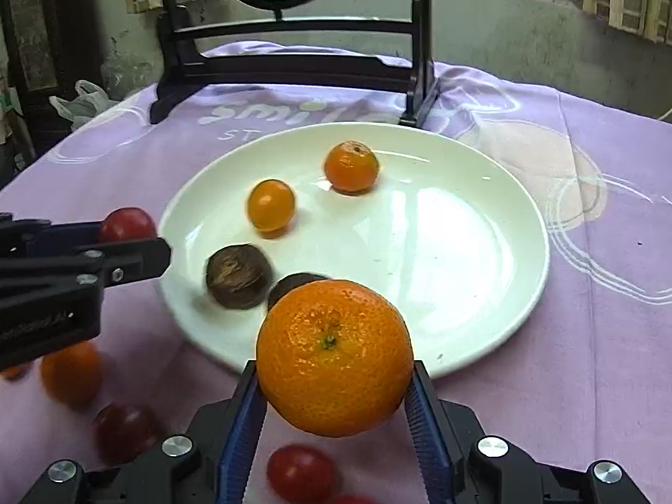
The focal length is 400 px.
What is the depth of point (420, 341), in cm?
20.9
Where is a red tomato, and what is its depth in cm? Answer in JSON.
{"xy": [300, 473], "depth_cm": 14.9}
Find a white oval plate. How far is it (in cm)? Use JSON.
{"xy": [448, 236], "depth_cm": 26.7}
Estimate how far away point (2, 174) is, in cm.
132.6
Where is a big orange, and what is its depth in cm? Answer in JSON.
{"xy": [332, 348], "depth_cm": 10.1}
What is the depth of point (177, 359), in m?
0.21
